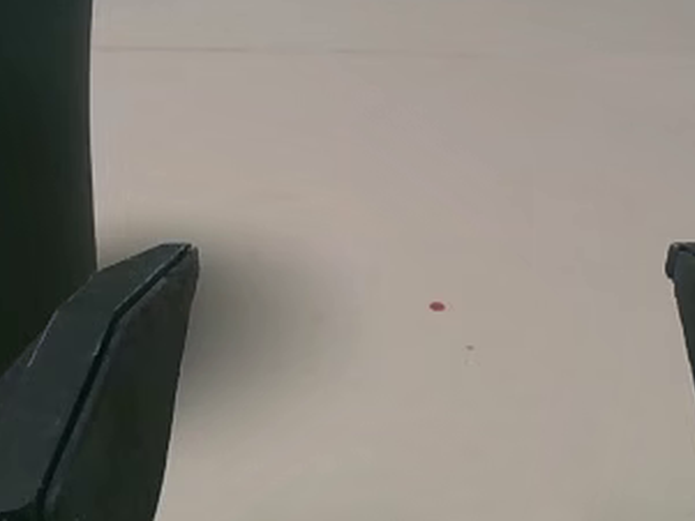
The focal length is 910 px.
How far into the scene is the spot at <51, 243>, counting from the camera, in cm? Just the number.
17.9

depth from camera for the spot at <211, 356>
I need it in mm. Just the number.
241

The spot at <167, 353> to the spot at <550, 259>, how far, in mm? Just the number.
195

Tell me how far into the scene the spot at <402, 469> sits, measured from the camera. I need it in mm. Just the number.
210

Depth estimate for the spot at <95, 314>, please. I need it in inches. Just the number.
4.0

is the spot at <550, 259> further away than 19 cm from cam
Yes

